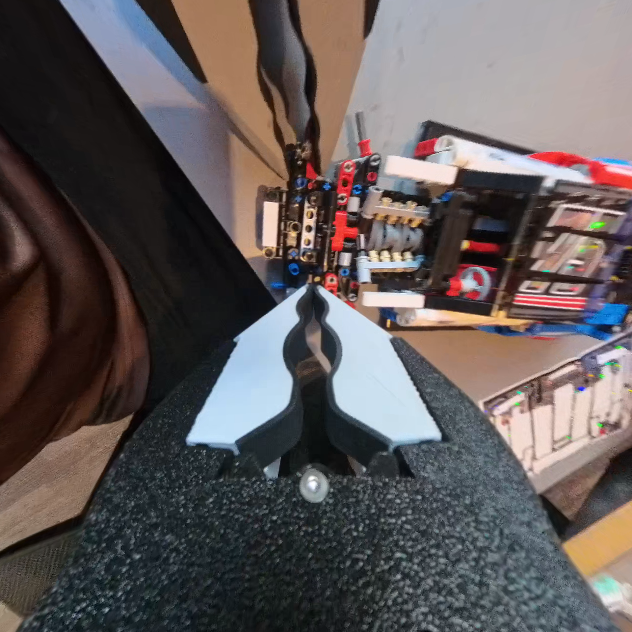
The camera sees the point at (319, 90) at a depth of 116 mm.
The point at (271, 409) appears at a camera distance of 71 mm.
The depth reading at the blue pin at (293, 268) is 165 mm.
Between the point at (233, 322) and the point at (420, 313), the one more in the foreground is the point at (420, 313).
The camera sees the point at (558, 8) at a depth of 164 mm.
